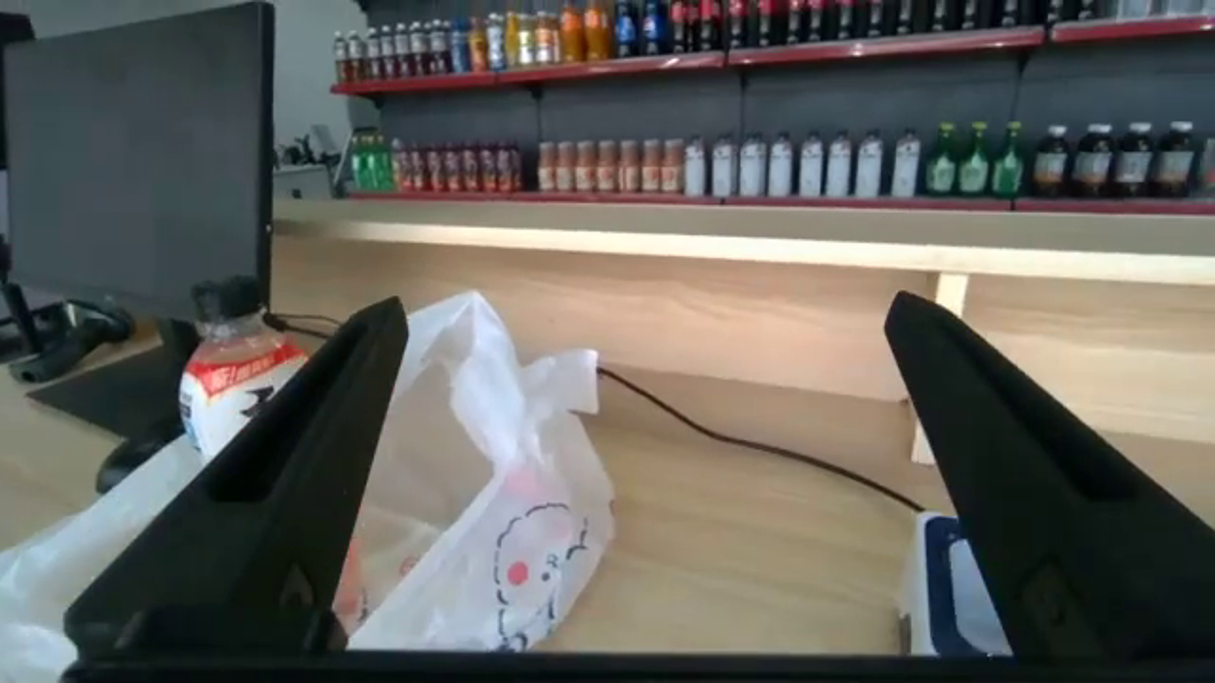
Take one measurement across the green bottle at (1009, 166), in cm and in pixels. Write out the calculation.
Actual size ≈ 17.7 cm
Endpoints: (1003, 195), (1018, 123)
Apparent size = sqrt((1018 - 1003)^2 + (195 - 123)^2) = 74 px
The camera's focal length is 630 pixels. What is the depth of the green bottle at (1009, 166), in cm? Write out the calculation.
Distance = focal length * actual size / apparent size = 630 * 17.7 / 74 = 150.7 cm
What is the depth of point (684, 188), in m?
1.786
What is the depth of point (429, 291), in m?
0.721
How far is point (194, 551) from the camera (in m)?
0.066
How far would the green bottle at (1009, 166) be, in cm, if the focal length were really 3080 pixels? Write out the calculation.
Distance = focal length * actual size / apparent size = 3080 * 17.7 / 74 = 736.7 cm
